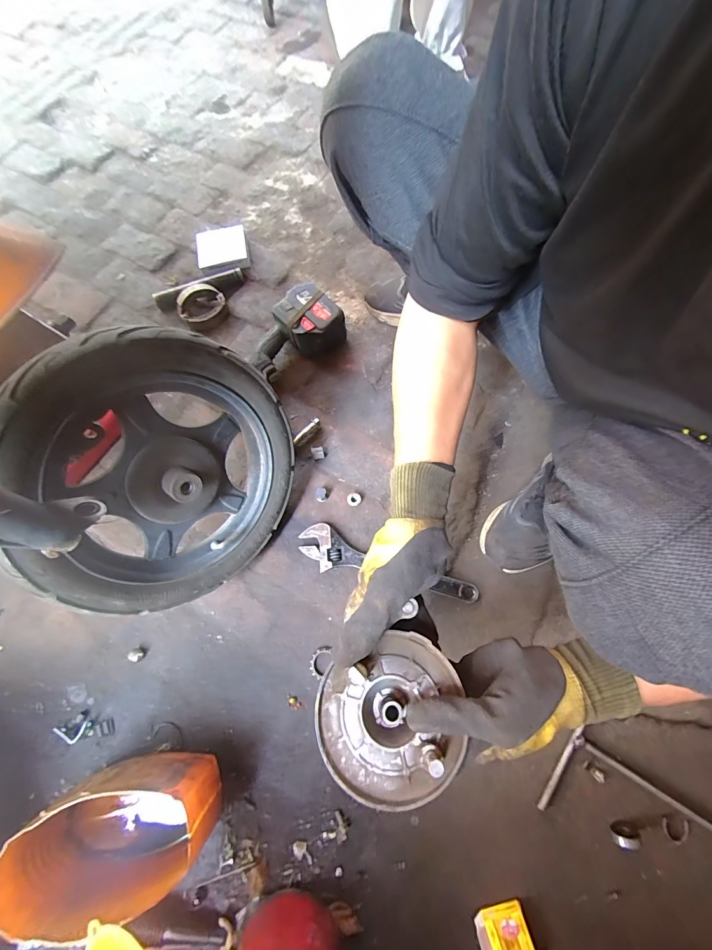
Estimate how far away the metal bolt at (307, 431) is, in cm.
65.5
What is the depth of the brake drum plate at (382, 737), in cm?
31.5
